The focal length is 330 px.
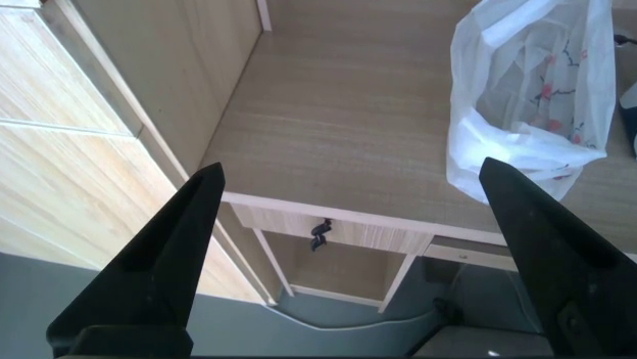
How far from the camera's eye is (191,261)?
0.099 m

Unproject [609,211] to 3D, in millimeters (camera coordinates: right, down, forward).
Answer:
(322, 35, 364)

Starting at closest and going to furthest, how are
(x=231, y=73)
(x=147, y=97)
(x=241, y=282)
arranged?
(x=147, y=97), (x=231, y=73), (x=241, y=282)

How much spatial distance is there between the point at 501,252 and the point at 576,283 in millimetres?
400

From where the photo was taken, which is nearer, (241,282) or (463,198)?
(463,198)

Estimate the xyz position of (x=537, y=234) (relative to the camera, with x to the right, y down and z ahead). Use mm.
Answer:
(62, 16, 93)

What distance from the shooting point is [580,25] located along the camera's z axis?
429 millimetres

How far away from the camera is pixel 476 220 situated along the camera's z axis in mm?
359

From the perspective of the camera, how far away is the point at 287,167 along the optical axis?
40.4 centimetres

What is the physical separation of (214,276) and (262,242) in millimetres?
175

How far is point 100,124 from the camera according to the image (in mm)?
295

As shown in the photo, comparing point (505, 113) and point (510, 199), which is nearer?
point (510, 199)

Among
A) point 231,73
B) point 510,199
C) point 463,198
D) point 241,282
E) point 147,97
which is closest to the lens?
point 510,199

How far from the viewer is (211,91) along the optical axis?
0.415 m

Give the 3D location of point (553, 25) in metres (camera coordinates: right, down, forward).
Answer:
(0.330, -0.216, 0.467)

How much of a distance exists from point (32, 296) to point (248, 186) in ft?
3.805

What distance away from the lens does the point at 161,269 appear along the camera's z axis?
0.273ft

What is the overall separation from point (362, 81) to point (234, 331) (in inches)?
30.44

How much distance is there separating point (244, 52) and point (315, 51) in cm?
10.9

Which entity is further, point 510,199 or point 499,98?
point 499,98

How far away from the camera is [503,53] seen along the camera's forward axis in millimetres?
481

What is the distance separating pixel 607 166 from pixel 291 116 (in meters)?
0.393

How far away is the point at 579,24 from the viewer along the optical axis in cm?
42.9
